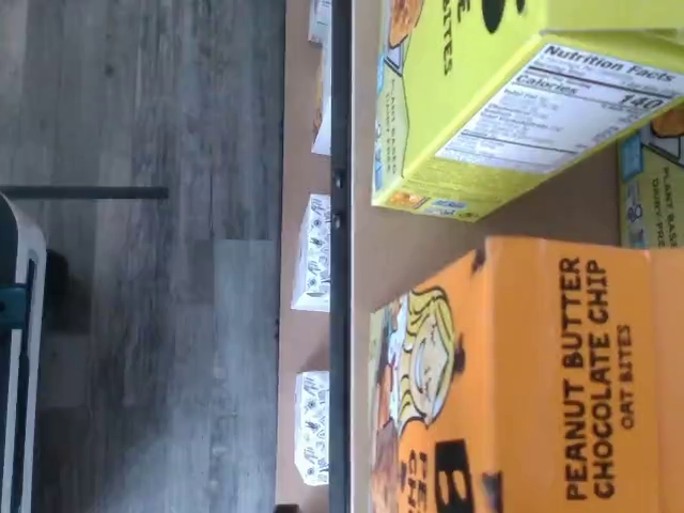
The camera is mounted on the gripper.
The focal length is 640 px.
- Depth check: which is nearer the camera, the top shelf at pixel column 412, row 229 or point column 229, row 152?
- The top shelf at pixel column 412, row 229.
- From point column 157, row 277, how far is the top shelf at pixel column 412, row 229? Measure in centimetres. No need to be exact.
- 75 centimetres.
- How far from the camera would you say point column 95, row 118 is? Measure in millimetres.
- 1001 millimetres.
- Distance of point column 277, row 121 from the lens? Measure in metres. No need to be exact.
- 1.04 metres.
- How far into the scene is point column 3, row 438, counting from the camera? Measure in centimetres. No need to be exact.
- 60 centimetres.
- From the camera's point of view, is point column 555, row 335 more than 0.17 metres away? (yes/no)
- No.
